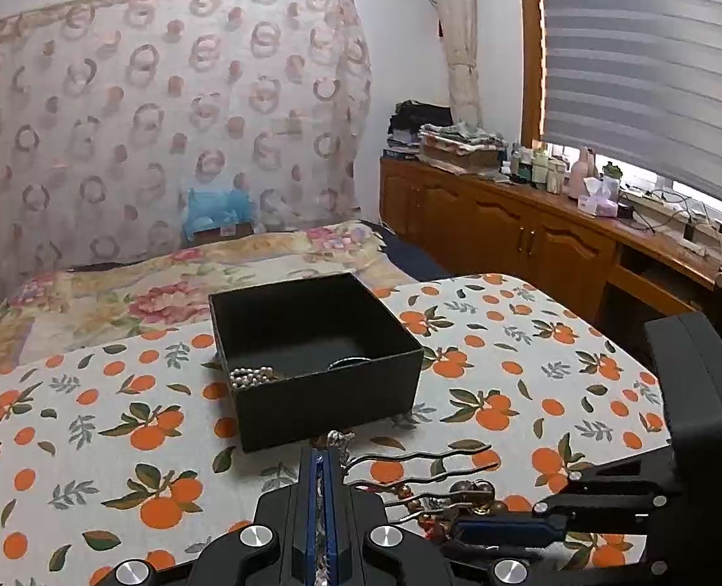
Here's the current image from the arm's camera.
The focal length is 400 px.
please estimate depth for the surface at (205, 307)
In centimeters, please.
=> About 102cm
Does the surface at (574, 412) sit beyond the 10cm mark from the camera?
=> Yes
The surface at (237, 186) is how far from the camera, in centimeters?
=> About 203cm
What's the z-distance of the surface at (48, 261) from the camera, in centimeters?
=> About 161cm
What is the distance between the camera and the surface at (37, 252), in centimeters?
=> About 156cm
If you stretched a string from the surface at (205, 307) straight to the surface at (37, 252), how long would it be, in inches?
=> About 54in
